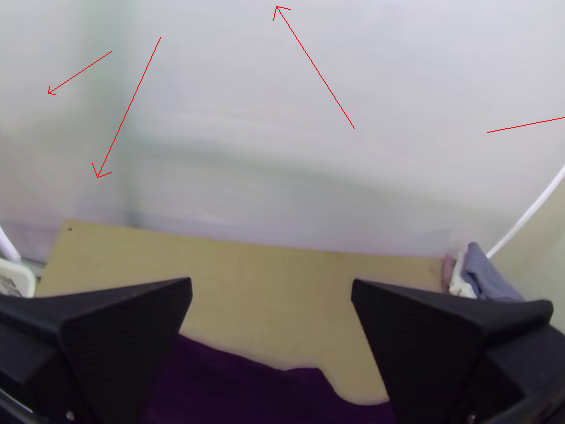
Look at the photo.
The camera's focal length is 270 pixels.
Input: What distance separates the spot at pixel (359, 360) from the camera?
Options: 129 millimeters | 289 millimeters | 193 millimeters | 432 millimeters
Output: 432 millimeters
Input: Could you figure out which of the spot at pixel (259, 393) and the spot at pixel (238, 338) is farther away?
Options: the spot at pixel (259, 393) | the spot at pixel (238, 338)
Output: the spot at pixel (238, 338)
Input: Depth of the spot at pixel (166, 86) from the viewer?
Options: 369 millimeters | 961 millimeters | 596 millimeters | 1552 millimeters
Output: 369 millimeters
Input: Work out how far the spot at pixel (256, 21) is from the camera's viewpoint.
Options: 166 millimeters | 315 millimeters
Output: 315 millimeters
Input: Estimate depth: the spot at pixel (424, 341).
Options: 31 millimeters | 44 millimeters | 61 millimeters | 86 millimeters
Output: 61 millimeters
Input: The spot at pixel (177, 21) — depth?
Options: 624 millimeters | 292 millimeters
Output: 292 millimeters
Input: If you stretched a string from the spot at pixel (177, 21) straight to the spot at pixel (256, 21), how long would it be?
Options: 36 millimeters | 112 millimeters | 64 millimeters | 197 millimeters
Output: 112 millimeters
